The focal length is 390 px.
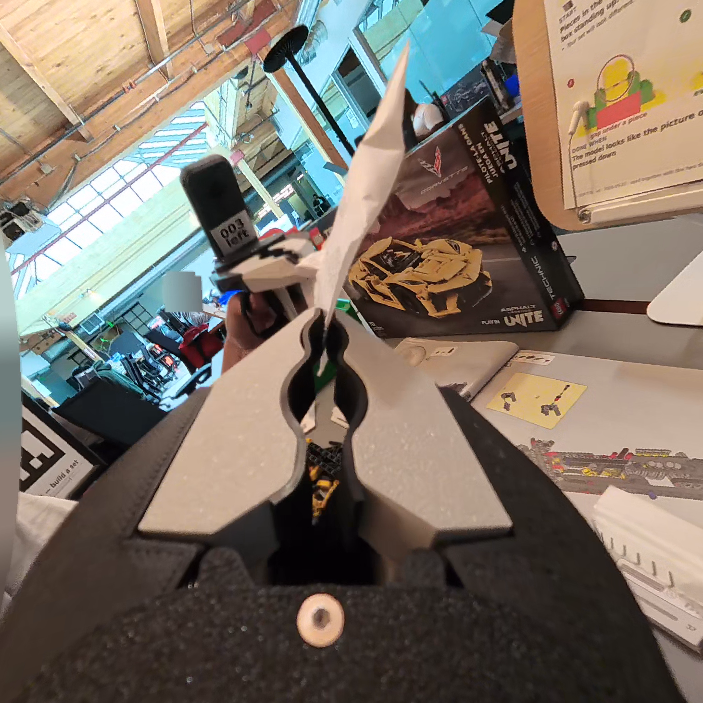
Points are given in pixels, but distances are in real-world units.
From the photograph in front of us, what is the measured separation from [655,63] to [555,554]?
0.37m

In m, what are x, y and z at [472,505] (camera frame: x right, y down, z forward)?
(0.021, 0.027, 0.069)

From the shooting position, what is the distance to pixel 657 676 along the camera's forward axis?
0.165ft

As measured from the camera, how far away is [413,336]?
707 millimetres

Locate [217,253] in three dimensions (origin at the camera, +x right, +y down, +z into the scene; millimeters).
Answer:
(-129, -93, 361)

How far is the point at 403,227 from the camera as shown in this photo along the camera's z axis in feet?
1.74

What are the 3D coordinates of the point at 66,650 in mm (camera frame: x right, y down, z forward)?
(-37, 39, 48)

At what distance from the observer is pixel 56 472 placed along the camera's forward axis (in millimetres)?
816

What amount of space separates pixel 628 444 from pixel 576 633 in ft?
1.05

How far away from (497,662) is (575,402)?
1.247ft

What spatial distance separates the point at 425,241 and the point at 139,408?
64.48 inches

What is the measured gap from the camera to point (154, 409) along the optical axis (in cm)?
177.2

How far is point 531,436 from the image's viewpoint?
0.38m

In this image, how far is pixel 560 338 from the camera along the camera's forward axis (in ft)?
1.53

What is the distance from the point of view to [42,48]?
333.9 cm

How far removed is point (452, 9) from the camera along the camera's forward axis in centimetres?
424.6
